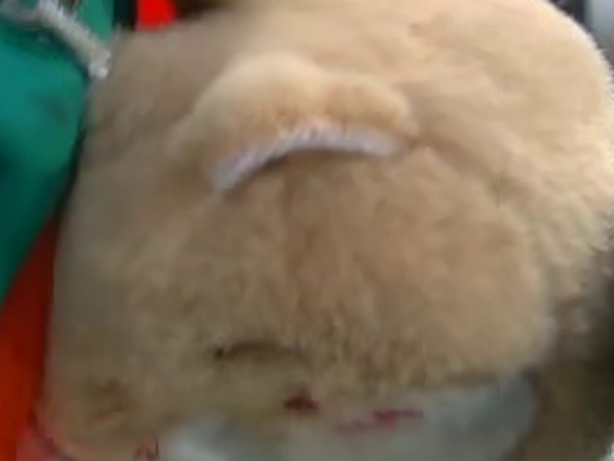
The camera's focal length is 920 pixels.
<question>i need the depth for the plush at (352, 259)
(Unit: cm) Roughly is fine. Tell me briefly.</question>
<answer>Close to 9 centimeters.</answer>
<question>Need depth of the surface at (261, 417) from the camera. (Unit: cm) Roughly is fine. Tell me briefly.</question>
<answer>It's about 10 centimeters away.</answer>
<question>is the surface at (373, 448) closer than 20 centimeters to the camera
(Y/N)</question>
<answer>Y.</answer>
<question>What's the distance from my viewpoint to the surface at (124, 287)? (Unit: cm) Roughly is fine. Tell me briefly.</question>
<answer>That's 9 centimeters.</answer>
